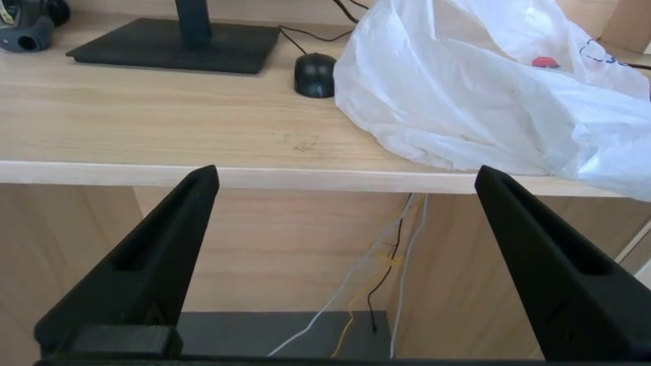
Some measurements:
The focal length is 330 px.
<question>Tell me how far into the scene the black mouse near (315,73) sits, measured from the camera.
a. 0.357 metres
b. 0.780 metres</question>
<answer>a.</answer>
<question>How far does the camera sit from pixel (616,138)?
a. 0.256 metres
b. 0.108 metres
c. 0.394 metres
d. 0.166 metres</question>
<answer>d.</answer>
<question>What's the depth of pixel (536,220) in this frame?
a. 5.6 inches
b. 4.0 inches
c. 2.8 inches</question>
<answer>b.</answer>
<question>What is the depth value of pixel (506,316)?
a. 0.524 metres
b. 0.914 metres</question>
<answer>a.</answer>
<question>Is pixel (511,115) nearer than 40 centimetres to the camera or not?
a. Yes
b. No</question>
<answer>a.</answer>
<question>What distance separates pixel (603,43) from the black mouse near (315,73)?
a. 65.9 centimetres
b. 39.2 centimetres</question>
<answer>a.</answer>
